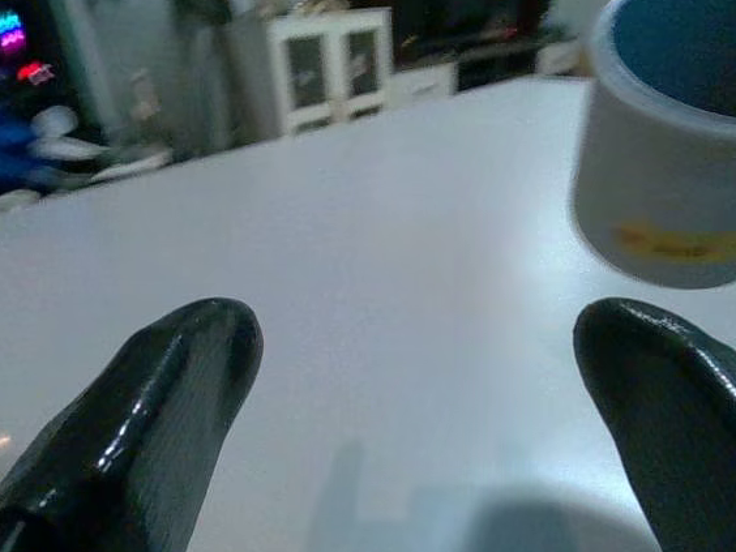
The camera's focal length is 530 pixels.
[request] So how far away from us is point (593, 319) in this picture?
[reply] Approximately 9.5 centimetres
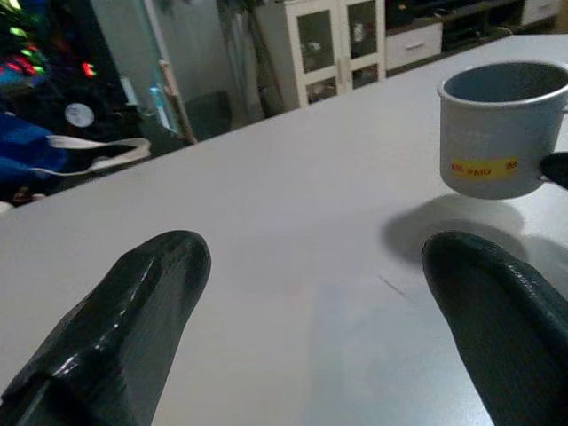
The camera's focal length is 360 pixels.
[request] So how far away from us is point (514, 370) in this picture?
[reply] Approximately 6.9 centimetres
